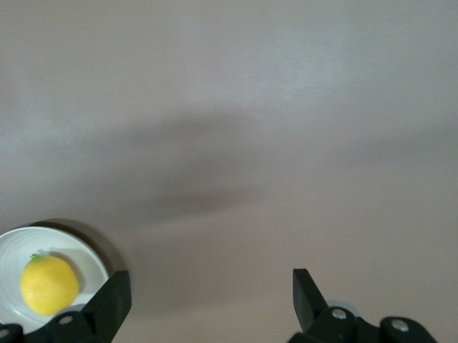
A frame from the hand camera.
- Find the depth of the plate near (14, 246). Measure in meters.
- 0.412 meters
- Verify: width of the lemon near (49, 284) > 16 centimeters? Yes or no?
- no
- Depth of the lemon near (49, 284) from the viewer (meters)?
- 0.374 meters
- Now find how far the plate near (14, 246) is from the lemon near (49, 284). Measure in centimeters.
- 9.5 centimeters
